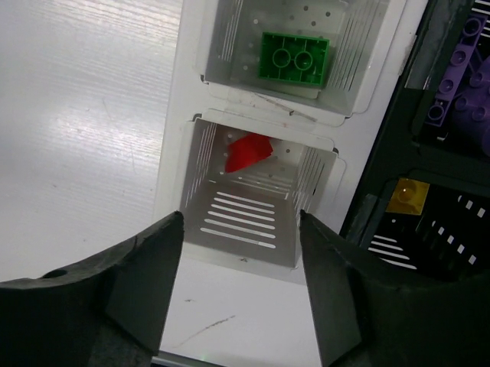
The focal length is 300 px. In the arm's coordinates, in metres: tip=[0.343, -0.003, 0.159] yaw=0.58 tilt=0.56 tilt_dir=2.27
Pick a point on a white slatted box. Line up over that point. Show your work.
White slatted box: pixel (239, 217)
Where the gripper would land: (254, 167)
Error right in the image ~ -0.009 m
Error up in the image ~ -0.030 m
Image right, in the arm's axes = (cos(yaw), sin(yaw)) = (cos(0.58), sin(0.58)) = (0.836, 0.548)
Image up, in the arm's axes = (-sin(yaw), cos(yaw)) = (-0.548, 0.836)
Move = error right * image right + error up * image up = -0.009 * (0.836, 0.548) + (-0.030) * (-0.548, 0.836) = (0.009, -0.030) m
New position = tip + move = (0.343, -0.003) + (0.009, -0.030) = (0.352, -0.033) m
Length of the move = sqrt(0.009**2 + (-0.030)**2) = 0.031 m
Lined up before the move (within 0.02 m)? 0.031 >= 0.02, so no
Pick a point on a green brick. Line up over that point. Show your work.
Green brick: pixel (295, 56)
Where the gripper would land: (254, 167)
Error right in the image ~ 0.029 m
Error up in the image ~ 0.083 m
Image right, in the arm's axes = (cos(yaw), sin(yaw)) = (cos(0.58), sin(0.58)) = (0.836, 0.548)
Image up, in the arm's axes = (-sin(yaw), cos(yaw)) = (-0.548, 0.836)
Move = error right * image right + error up * image up = 0.029 * (0.836, 0.548) + 0.083 * (-0.548, 0.836) = (-0.021, 0.085) m
New position = tip + move = (0.343, -0.003) + (-0.021, 0.085) = (0.322, 0.082) m
Length of the move = sqrt((-0.021)**2 + 0.085**2) = 0.088 m
Lined up before the move (within 0.02 m)? 0.088 >= 0.02, so no
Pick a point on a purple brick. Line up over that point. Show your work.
Purple brick: pixel (459, 69)
Where the gripper would land: (254, 167)
Error right in the image ~ 0.123 m
Error up in the image ~ 0.073 m
Image right, in the arm's axes = (cos(yaw), sin(yaw)) = (cos(0.58), sin(0.58)) = (0.836, 0.548)
Image up, in the arm's axes = (-sin(yaw), cos(yaw)) = (-0.548, 0.836)
Move = error right * image right + error up * image up = 0.123 * (0.836, 0.548) + 0.073 * (-0.548, 0.836) = (0.063, 0.128) m
New position = tip + move = (0.343, -0.003) + (0.063, 0.128) = (0.406, 0.125) m
Length of the move = sqrt(0.063**2 + 0.128**2) = 0.143 m
Lined up before the move (within 0.02 m)? 0.143 >= 0.02, so no
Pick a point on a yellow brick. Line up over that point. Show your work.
Yellow brick: pixel (407, 196)
Where the gripper would land: (254, 167)
Error right in the image ~ 0.126 m
Error up in the image ~ -0.023 m
Image right, in the arm's axes = (cos(yaw), sin(yaw)) = (cos(0.58), sin(0.58)) = (0.836, 0.548)
Image up, in the arm's axes = (-sin(yaw), cos(yaw)) = (-0.548, 0.836)
Move = error right * image right + error up * image up = 0.126 * (0.836, 0.548) + (-0.023) * (-0.548, 0.836) = (0.118, 0.050) m
New position = tip + move = (0.343, -0.003) + (0.118, 0.050) = (0.461, 0.047) m
Length of the move = sqrt(0.118**2 + 0.050**2) = 0.128 m
Lined up before the move (within 0.02 m)? 0.128 >= 0.02, so no
